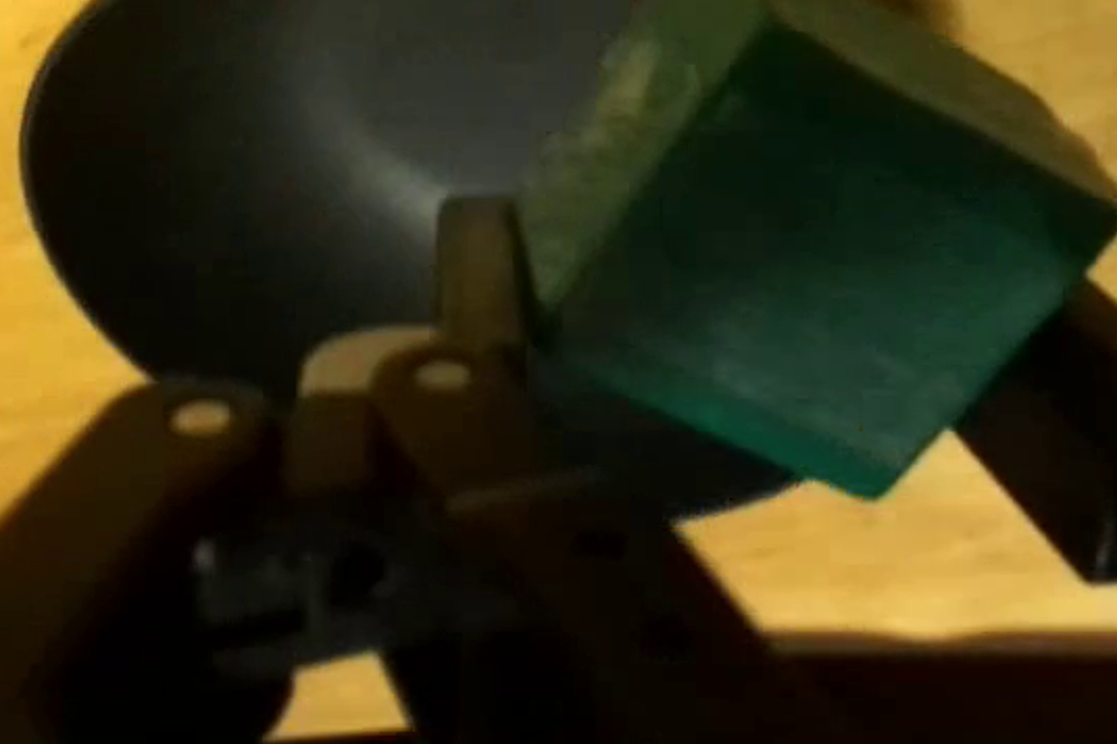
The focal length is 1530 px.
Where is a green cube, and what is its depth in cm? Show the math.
Location: (826, 234)
Edge pixels: (571, 123), (988, 387)
Apparent size = sqrt((988 - 571)**2 + (387 - 123)**2) = 494 px
True size ~ 4.8 cm
Depth = focal length * true size / apparent size = 1530 * 4.8 / 494 = 14.9 cm
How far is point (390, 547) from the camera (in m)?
0.117
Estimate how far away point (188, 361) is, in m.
0.363
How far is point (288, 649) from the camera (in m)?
0.117
